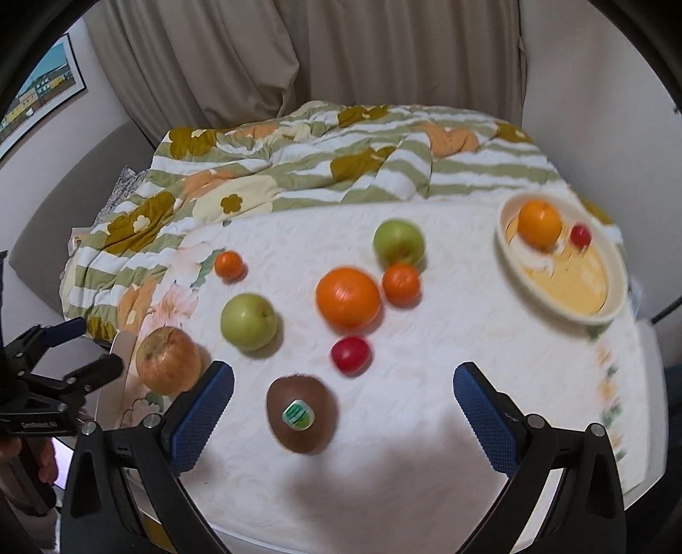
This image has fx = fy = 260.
Operator: Does the width of the small glossy red fruit at (351, 355) exceed 6 centimetres?
A) Yes
B) No
Robot: B) No
Operator: Need to know the nearer one: the lone small orange fruit at (229, 265) or the large orange.
A) the lone small orange fruit
B) the large orange
Robot: B) the large orange
Operator: How far apart, point to point, are the small glossy red fruit at (351, 355) and the rumpled green-striped quilt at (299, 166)?
A) 287.9 centimetres
B) 582.2 centimetres
C) 70.4 centimetres
D) 142.4 centimetres
Robot: C) 70.4 centimetres
Operator: Which is farther from the spot the photo was taken from, the rumpled green-striped quilt or the smaller orange fruit at (401, 284)?
A) the rumpled green-striped quilt
B) the smaller orange fruit
Robot: A) the rumpled green-striped quilt
Operator: What's the camera's distance to the small glossy red fruit at (351, 355)?
A) 9.6 centimetres
B) 20.6 centimetres
Robot: B) 20.6 centimetres
